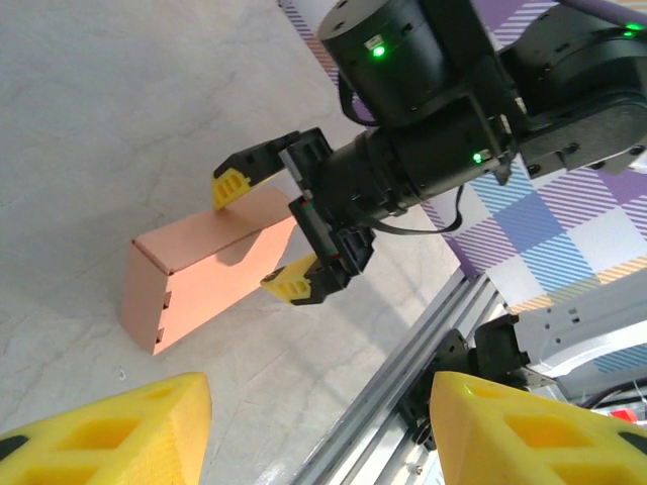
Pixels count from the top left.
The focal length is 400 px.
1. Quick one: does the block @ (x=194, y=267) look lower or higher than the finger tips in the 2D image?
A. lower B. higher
B.
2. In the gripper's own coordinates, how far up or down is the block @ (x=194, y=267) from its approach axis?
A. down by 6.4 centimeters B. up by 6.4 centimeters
A.
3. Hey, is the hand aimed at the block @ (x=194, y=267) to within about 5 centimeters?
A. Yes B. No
B.
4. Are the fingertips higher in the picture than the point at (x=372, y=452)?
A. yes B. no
A.
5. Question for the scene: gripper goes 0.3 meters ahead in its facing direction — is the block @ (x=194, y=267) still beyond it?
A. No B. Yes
A.
